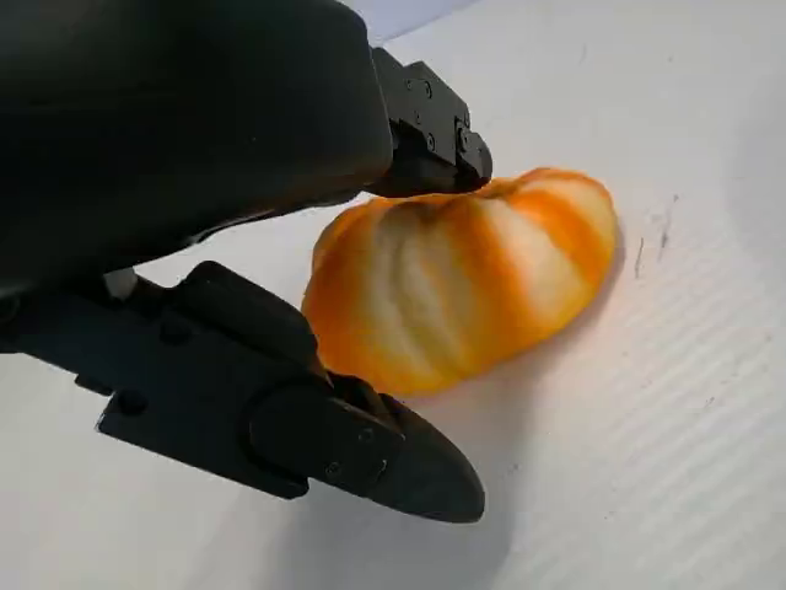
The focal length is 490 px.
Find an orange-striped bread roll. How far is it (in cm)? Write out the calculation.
Position in the image: (432, 288)
Edges: (447, 196), (478, 373)
Apparent size = sqrt((478 - 447)^2 + (373 - 196)^2) = 180 px
Real size ≈ 5.5 cm
Depth = focal length * real size / apparent size = 490 * 5.5 / 180 = 15.0 cm
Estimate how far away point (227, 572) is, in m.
0.15
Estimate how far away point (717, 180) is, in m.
0.16
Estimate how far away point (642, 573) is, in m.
0.10
